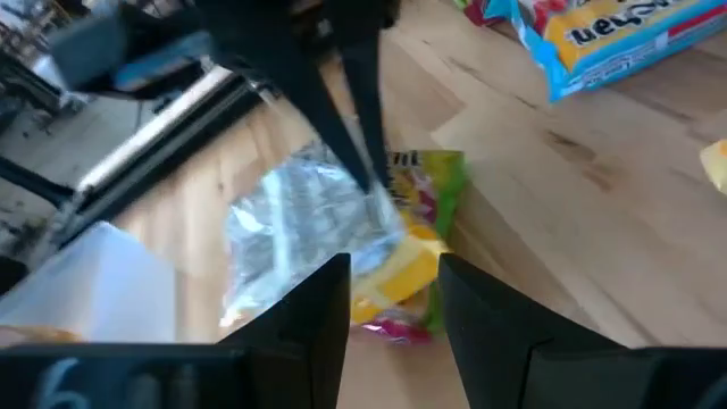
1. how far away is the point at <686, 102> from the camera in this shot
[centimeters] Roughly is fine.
18 centimeters
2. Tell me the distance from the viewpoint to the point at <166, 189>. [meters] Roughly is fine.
0.41 meters
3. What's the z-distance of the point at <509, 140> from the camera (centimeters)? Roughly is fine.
22 centimeters
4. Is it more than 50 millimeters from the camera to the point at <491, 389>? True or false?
true
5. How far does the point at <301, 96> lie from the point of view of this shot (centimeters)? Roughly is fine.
14 centimeters
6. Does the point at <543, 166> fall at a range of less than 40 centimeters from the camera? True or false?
true
